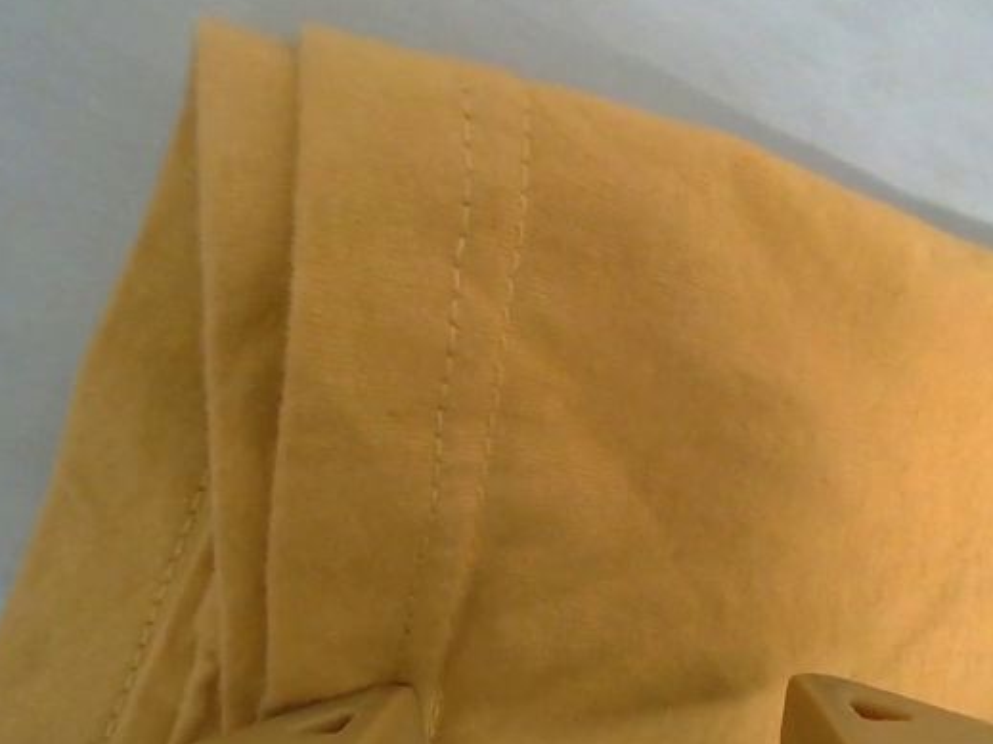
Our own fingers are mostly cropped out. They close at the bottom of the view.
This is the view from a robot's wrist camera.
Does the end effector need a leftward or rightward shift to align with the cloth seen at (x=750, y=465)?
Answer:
right
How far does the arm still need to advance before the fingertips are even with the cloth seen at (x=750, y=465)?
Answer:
about 2 cm
